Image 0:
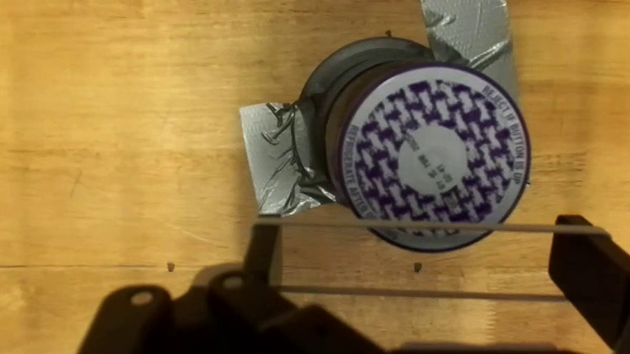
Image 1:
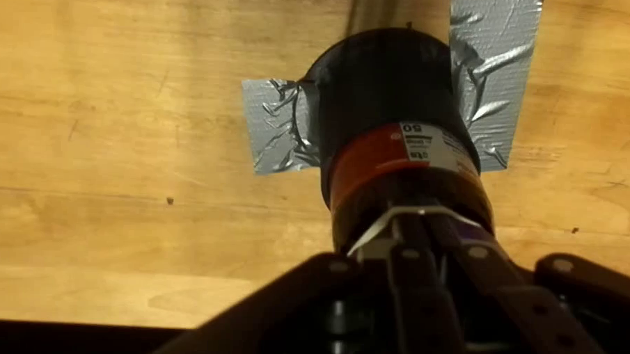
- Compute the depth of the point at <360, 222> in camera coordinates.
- I'd say 0.193m.
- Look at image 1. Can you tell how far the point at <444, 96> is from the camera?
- 0.254m.
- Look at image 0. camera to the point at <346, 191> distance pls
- The camera is 0.172m from the point at <346, 191>.
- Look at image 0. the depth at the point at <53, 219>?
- About 0.316m from the camera.
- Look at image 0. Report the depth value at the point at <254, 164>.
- About 0.307m.
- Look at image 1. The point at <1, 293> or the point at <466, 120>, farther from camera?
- The point at <1, 293> is further.
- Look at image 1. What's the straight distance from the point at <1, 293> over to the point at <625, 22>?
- Straight line: 0.473m.
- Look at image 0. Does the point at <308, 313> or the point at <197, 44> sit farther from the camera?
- The point at <197, 44> sits farther back.
